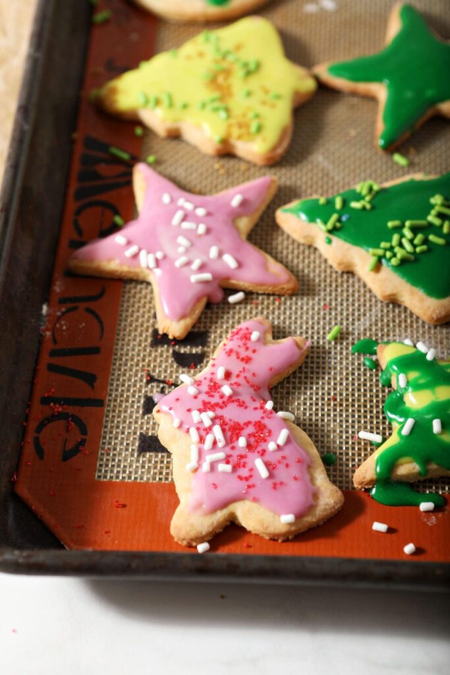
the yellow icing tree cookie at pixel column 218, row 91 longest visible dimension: 7.8 cm
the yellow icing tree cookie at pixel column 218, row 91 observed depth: 38.2 cm
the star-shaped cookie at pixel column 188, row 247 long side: 6.9 cm
